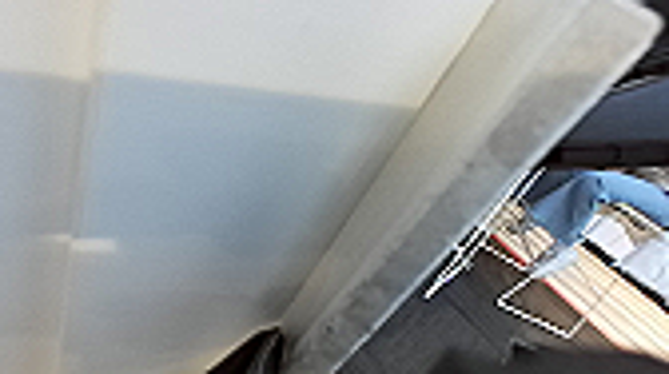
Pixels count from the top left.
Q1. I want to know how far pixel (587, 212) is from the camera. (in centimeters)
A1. 173.2 centimeters

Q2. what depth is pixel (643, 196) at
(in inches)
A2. 62.0 inches

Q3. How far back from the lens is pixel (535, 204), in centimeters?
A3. 183.0 centimeters

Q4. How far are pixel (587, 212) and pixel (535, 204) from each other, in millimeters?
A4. 224 millimeters

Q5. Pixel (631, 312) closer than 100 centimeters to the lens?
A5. no

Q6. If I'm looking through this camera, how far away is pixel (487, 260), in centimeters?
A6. 234.5 centimeters

